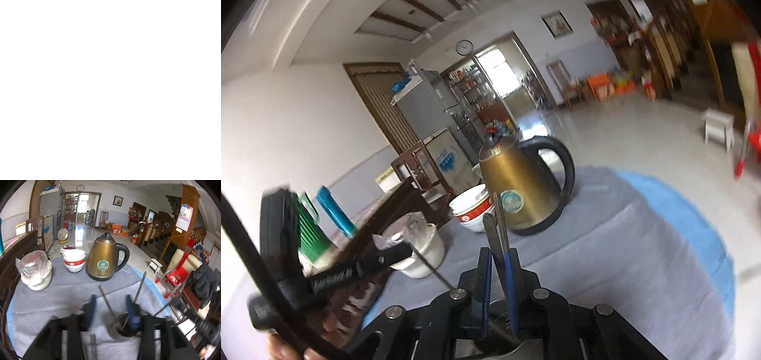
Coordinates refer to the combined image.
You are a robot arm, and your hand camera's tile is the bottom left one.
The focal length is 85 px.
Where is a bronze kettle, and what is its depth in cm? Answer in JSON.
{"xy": [105, 259], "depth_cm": 37.6}
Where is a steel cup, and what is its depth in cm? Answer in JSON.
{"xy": [115, 325], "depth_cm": 20.0}
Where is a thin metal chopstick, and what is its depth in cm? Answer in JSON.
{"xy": [105, 300], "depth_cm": 36.6}
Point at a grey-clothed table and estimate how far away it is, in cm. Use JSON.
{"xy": [55, 295], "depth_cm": 32.2}
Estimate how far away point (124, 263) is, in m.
0.47
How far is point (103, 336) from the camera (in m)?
0.24
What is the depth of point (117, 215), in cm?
372.7
